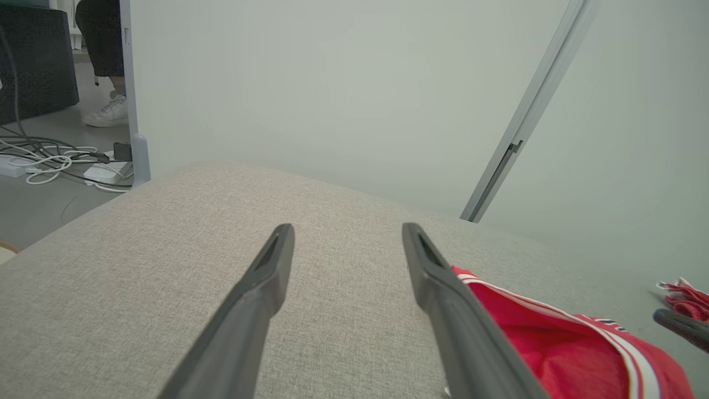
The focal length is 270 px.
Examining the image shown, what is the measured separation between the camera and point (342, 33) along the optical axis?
60.0 cm

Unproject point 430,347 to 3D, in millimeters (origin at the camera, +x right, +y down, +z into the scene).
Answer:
(61, 111, 222)

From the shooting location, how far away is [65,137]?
1117 mm

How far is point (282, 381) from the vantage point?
176 mm

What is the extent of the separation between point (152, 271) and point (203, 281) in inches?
1.73

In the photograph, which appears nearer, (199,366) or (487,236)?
(199,366)

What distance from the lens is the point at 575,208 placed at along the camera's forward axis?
75.6 centimetres

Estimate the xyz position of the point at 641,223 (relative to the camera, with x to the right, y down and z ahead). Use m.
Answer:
(0.835, 0.029, 0.753)

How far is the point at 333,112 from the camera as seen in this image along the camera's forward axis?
0.680 metres

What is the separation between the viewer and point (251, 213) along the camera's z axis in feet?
1.065

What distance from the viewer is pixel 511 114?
2.157 ft

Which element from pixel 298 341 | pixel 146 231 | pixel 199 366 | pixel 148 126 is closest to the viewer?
pixel 199 366

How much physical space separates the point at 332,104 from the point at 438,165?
32.0 centimetres

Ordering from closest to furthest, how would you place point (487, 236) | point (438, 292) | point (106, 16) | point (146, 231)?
point (438, 292), point (146, 231), point (487, 236), point (106, 16)

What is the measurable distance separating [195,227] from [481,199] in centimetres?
72.5

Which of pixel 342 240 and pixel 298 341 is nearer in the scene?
pixel 298 341

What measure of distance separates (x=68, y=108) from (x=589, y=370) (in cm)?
216.7

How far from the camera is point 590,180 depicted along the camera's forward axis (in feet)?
2.350

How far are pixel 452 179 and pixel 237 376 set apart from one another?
0.756 metres

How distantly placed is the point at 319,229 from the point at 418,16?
0.544 metres

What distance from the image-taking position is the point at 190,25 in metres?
0.604

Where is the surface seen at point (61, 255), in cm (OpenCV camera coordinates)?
(-25.4, 3.6, 21.9)

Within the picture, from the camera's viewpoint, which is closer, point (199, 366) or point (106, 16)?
point (199, 366)
